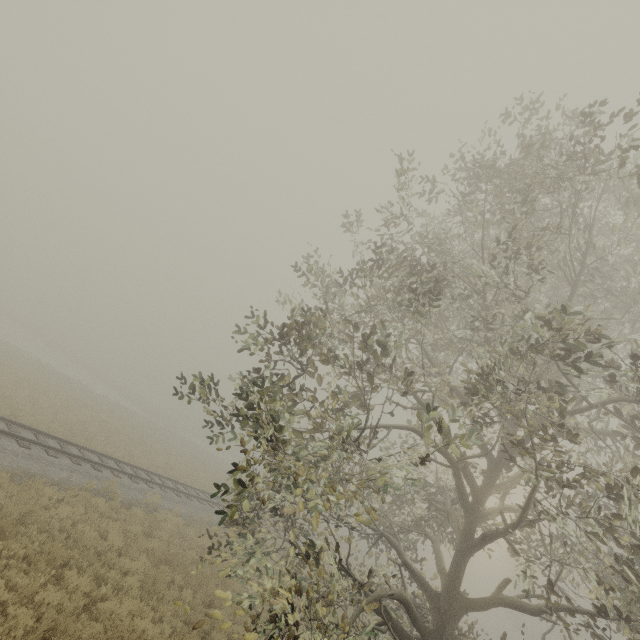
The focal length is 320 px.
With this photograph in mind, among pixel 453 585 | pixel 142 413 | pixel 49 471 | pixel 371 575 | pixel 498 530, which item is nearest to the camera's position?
pixel 371 575

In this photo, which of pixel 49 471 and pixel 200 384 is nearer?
pixel 200 384

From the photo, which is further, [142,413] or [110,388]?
[110,388]

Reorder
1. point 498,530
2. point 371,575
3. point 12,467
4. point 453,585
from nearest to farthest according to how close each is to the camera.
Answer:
point 371,575
point 498,530
point 453,585
point 12,467

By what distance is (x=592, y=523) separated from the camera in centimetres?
504

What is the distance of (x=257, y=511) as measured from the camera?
9867mm

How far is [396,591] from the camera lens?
693 centimetres

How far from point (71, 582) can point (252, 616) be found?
510 centimetres

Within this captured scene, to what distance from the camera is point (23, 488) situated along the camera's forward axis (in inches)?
395

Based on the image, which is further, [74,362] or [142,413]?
[74,362]

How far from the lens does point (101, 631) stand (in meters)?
6.73

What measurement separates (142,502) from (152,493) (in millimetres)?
520

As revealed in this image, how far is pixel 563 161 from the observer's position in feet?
19.2

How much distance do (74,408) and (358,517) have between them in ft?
89.1

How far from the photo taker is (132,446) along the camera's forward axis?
2512 centimetres

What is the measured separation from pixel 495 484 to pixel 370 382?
18.0ft

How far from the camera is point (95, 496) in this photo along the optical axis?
12.4 meters

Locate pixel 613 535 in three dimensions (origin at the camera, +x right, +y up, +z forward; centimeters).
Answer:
(466, -342, 508)

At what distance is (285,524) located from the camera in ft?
32.0

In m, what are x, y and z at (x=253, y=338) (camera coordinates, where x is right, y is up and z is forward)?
(-1.45, -0.40, 7.00)

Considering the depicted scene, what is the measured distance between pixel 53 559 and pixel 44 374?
90.1 ft
